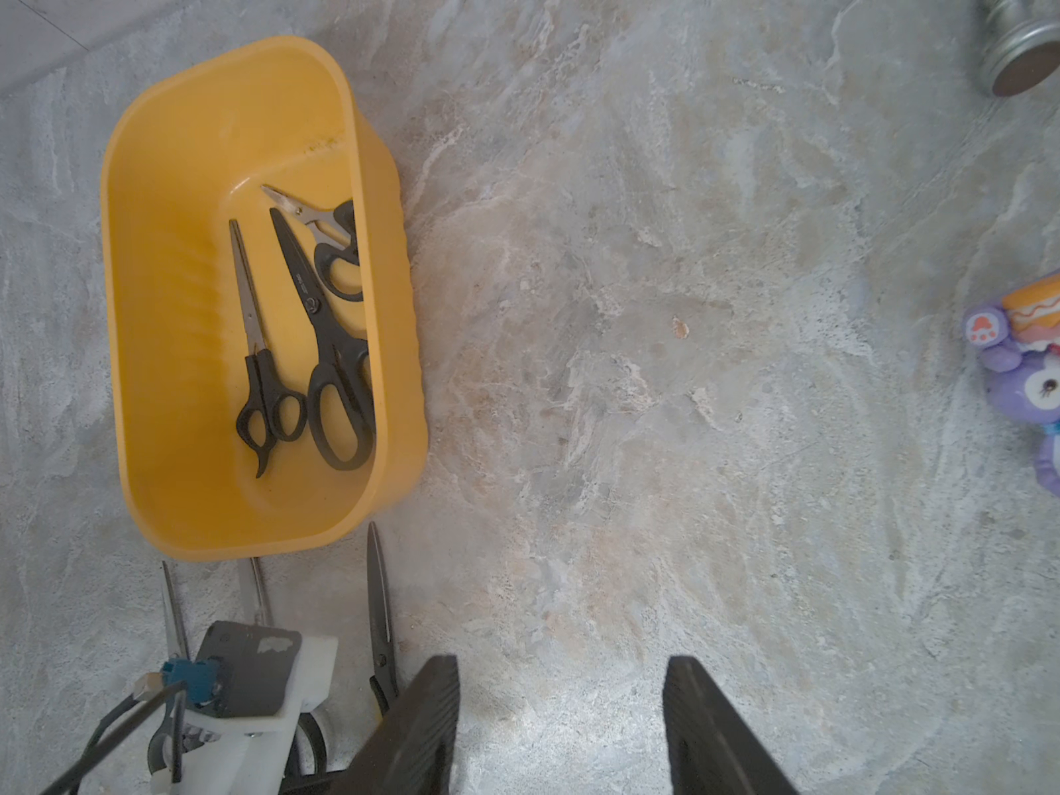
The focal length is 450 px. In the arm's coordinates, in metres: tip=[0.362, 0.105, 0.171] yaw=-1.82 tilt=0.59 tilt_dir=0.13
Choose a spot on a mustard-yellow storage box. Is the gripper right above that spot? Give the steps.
Mustard-yellow storage box: at (149, 345)
Spot straight below the gripper: (629, 543)
Offset right in the image ≈ -0.277 m
Offset up in the image ≈ 0.105 m
Image right, in the arm's axes = (cos(yaw), sin(yaw)) = (cos(-1.82), sin(-1.82)) = (-0.247, -0.969)
Image up, in the arm's axes = (-sin(yaw), cos(yaw)) = (0.969, -0.247)
Move = offset right * image right + offset up * image up = -0.277 * (-0.247, -0.969) + 0.105 * (0.969, -0.247) = (0.170, 0.242) m
Goal = tip + move = (0.362, 0.105) + (0.170, 0.242) = (0.532, 0.347) m
Distance to move = sqrt(0.170^2 + 0.242^2) = 0.296 m
Lined up (within 0.02 m)? 0.296 >= 0.02, so no
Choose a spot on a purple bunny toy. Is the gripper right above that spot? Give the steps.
Purple bunny toy: at (1058, 385)
Spot straight below the gripper: (629, 543)
Offset right in the image ≈ 0.179 m
Offset up in the image ≈ 0.074 m
Image right, in the arm's axes = (cos(yaw), sin(yaw)) = (cos(-1.82), sin(-1.82)) = (-0.247, -0.969)
Image up, in the arm's axes = (-sin(yaw), cos(yaw)) = (0.969, -0.247)
Move = offset right * image right + offset up * image up = 0.179 * (-0.247, -0.969) + 0.074 * (0.969, -0.247) = (0.027, -0.192) m
Goal = tip + move = (0.362, 0.105) + (0.027, -0.192) = (0.389, -0.087) m
Distance to move = sqrt(0.027^2 + (-0.192)^2) = 0.194 m
Lined up (within 0.02 m)? 0.194 >= 0.02, so no
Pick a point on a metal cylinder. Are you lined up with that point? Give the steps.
Metal cylinder: at (1023, 48)
Spot straight below the gripper: (629, 543)
Offset right in the image ≈ 0.171 m
Offset up in the image ≈ 0.211 m
Image right, in the arm's axes = (cos(yaw), sin(yaw)) = (cos(-1.82), sin(-1.82)) = (-0.247, -0.969)
Image up, in the arm's axes = (-sin(yaw), cos(yaw)) = (0.969, -0.247)
Move = offset right * image right + offset up * image up = 0.171 * (-0.247, -0.969) + 0.211 * (0.969, -0.247) = (0.162, -0.218) m
Goal = tip + move = (0.362, 0.105) + (0.162, -0.218) = (0.524, -0.113) m
Distance to move = sqrt(0.162^2 + (-0.218)^2) = 0.272 m
Lined up (within 0.02 m)? 0.272 >= 0.02, so no
